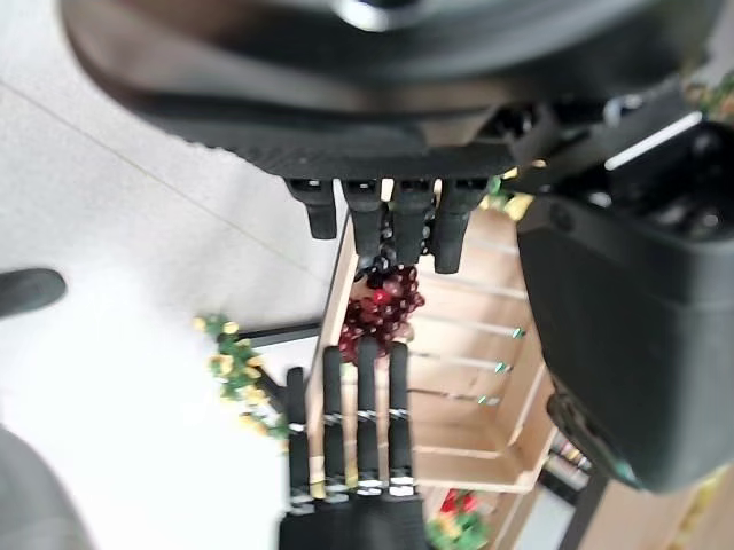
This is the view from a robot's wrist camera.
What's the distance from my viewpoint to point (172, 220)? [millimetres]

585

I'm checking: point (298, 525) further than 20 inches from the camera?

no

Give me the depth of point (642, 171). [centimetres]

5.4

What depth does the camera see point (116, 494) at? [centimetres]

67.1

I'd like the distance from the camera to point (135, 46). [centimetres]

4.3

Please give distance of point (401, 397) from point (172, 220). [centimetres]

54.0

